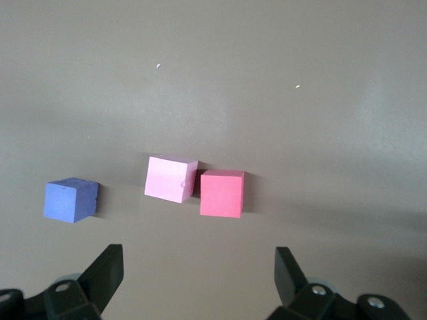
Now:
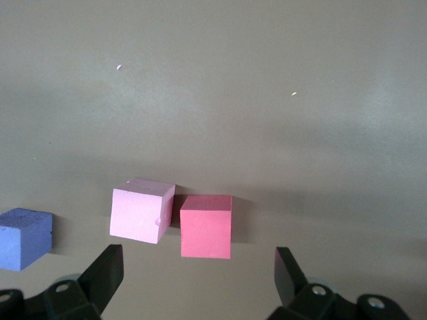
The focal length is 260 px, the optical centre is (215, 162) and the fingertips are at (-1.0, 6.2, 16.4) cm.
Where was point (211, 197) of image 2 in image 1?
[227, 170]
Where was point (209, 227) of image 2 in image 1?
[224, 190]
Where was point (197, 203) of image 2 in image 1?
[215, 172]
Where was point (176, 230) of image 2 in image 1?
[197, 198]
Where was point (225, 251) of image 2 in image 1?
[236, 211]
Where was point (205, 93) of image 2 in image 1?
[225, 86]
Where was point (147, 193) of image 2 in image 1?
[176, 160]
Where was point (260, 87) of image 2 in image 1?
[269, 81]
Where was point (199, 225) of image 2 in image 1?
[215, 188]
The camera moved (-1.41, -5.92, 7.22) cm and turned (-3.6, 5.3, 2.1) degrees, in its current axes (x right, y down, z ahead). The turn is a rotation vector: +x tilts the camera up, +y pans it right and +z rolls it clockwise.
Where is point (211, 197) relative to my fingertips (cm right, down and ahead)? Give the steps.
Match in image 1: (227, 170)
Lens distortion: small
With the camera's turn undone = (227, 170) rotated by (3.6, -5.3, -2.1) degrees = (203, 154)
Parallax in y = 154 - 197 = -43 px
Pixels from centre = 154 - 162 = -8 px
Depth = (focal length × move down - pixels from centre × move ahead) / parallax = (260 × (-5.92) - (-8) × 7.22) / (-43) = (-1539.2 - (-57.76)) / (-43) = -1481.44 / (-43) = 34.5 cm
Right of the camera = (x - centre x) × depth / focal length = (211 - 215) × 34.5 / 260 = -0.5 cm
Down from the camera = (y - centre y) × depth / focal length = (197 - 162) × 34.5 / 260 = 4.6 cm
Offset = (right, down, depth) - fingertips = (-0.5, 4.6, 34.5) - (-1.0, 6.2, 16.4) = (0.5, -1.6, 18.1) cm
Is that point where the fingertips would close? no
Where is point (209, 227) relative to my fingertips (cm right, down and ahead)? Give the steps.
Match in image 1: (224, 190)
Lens distortion: small
With the camera's turn undone = (224, 190) rotated by (3.6, -5.3, -2.1) degrees = (201, 174)
Parallax in y = 174 - 227 = -53 px
Pixels from centre = 174 - 162 = 12 px
Depth = (focal length × move down - pixels from centre × move ahead) / parallax = (260 × (-5.92) - 12 × 7.22) / (-53) = (-1539.2 - 86.64) / (-53) = -1625.84 / (-53) = 30.7 cm
Right of the camera = (x - centre x) × depth / focal length = (209 - 215) × 30.7 / 260 = -0.7 cm
Down from the camera = (y - centre y) × depth / focal length = (227 - 162) × 30.7 / 260 = 7.7 cm
Offset = (right, down, depth) - fingertips = (-0.7, 7.7, 30.7) - (-1.0, 6.2, 16.4) = (0.3, 1.5, 14.3) cm
Is that point where the fingertips would close? no
